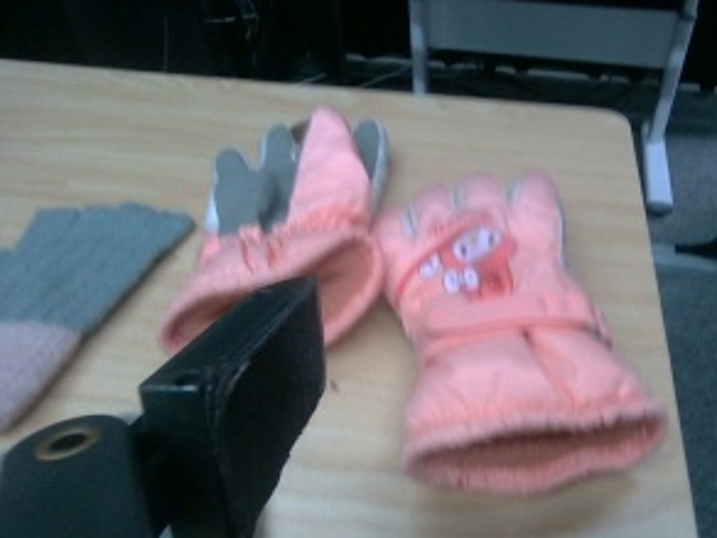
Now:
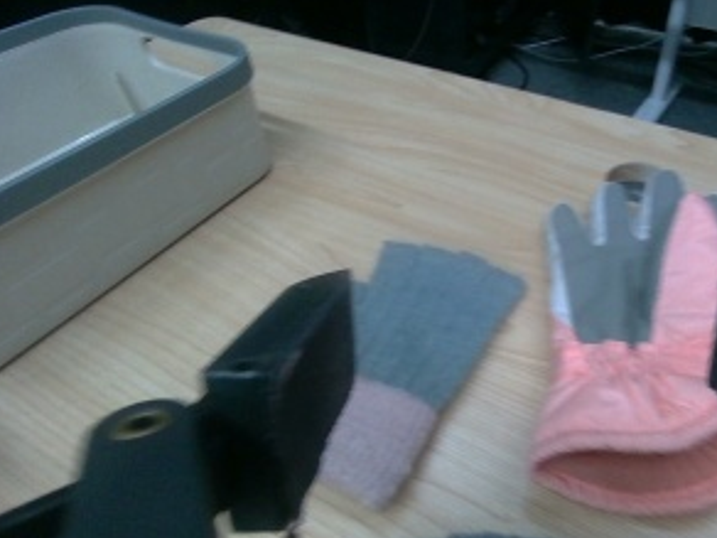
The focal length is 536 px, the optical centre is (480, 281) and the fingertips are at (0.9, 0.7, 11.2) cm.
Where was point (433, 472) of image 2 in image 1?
[74, 388]
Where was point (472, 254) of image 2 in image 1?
[135, 205]
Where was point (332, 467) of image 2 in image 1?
out of view
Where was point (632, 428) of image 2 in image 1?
[240, 277]
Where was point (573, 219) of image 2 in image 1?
[238, 158]
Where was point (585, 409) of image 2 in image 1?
[205, 277]
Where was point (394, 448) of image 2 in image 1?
[16, 369]
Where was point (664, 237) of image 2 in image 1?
[302, 148]
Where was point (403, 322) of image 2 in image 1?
[48, 269]
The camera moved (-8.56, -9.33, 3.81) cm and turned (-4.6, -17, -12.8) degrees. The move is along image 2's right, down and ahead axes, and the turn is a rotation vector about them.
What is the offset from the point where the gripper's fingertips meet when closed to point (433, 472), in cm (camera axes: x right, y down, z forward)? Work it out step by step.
In image 1: (74, 388)
Lens distortion: small
Without the rotation = (74, 388) rotated by (4.6, 17, 12.8) degrees = (278, 269)
Disparity in y = 269 − 472 = -203 px
Pixels from centre = 269 − 281 = -12 px
Depth = (focal length × move down − pixels from centre × move ahead) / disparity = (536 × (-9.33) − (-12) × 3.81) / (-203) = (-5000.88 − (-45.72)) / (-203) = -4955.16 / (-203) = 24.4 cm
Right of the camera = (x − centre x) × depth / focal length = (433 − 480) × 24.4 / 536 = -2.1 cm
Down from the camera = (y − centre y) × depth / focal length = (472 − 281) × 24.4 / 536 = 8.7 cm
From the fingertips = (right, down, depth) − fingertips = (-2.1, 8.7, 24.4) − (0.9, 0.7, 11.2) = (-3.0, 8.0, 13.2) cm
Would closing now pinch that exact spot? no
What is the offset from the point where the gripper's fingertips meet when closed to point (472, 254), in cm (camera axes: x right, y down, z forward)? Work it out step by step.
In image 1: (135, 205)
Lens distortion: small
Without the rotation = (135, 205) rotated by (4.6, 17, 12.8) degrees = (350, 122)
Disparity in y = 122 − 254 = -132 px
Pixels from centre = 122 − 281 = -159 px
Depth = (focal length × move down − pixels from centre × move ahead) / disparity = (536 × (-9.33) − (-159) × 3.81) / (-132) = (-5000.88 − (-605.79)) / (-132) = -4395.09 / (-132) = 33.3 cm
Right of the camera = (x − centre x) × depth / focal length = (472 − 480) × 33.3 / 536 = -0.5 cm
Down from the camera = (y − centre y) × depth / focal length = (254 − 281) × 33.3 / 536 = -1.7 cm
From the fingertips = (right, down, depth) − fingertips = (-0.5, -1.7, 33.3) − (0.9, 0.7, 11.2) = (-1.4, -2.4, 22.1) cm
Would closing now pinch that exact spot? no
